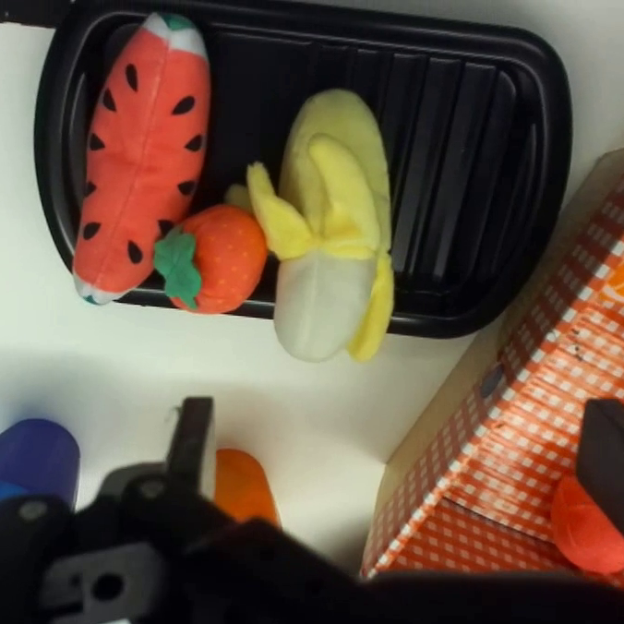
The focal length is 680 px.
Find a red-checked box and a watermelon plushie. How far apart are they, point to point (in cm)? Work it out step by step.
Red-checked box: pixel (455, 462), depth ~ 31.7 cm
Watermelon plushie: pixel (145, 157), depth ~ 30.9 cm
Difference across the image ~ 20.2 cm
Depth difference = 31.7 - 30.9 = 0.8 cm
Total distance = sqrt(difference across the image**2 + depth difference**2) = sqrt(20.2**2 + 0.8**2) = 20.2 cm
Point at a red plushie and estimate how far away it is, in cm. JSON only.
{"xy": [223, 259], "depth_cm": 30.6}
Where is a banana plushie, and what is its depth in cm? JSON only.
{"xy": [334, 222], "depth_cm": 29.8}
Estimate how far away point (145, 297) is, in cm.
36.7
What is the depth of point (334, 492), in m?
0.45
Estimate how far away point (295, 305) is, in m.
0.31
